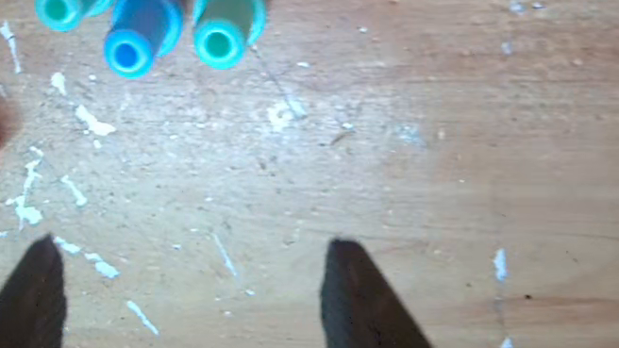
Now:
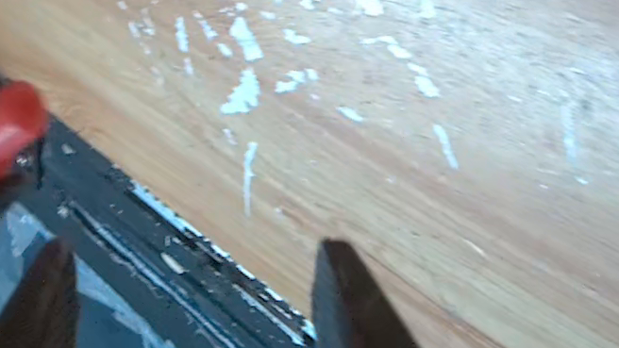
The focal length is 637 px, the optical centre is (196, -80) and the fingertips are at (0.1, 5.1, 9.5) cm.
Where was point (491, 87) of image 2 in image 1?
[155, 244]
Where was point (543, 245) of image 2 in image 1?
out of view
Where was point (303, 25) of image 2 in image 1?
out of view
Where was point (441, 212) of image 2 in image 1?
out of view
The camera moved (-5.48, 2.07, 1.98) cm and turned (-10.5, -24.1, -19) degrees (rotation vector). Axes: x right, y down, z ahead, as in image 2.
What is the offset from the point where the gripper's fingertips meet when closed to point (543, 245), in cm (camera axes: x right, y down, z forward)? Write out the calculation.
In image 1: out of view, so can't triangulate
Depth by eye ≈ 25.9 cm
Right of the camera ≈ 14.1 cm
Down from the camera ≈ 12.4 cm
From the fingertips = (right, down, depth) − fingertips = (14.1, 12.4, 25.9) − (0.1, 5.1, 9.5) = (14.0, 7.3, 16.4) cm
Between the fingers? no
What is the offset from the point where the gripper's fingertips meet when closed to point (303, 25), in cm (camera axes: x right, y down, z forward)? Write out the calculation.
In image 1: out of view, so can't triangulate
Depth by eye ≈ 31.4 cm
Right of the camera ≈ 5.3 cm
Down from the camera ≈ 4.9 cm
From the fingertips = (right, down, depth) − fingertips = (5.3, 4.9, 31.4) − (0.1, 5.1, 9.5) = (5.2, -0.2, 21.9) cm
Between the fingers? no
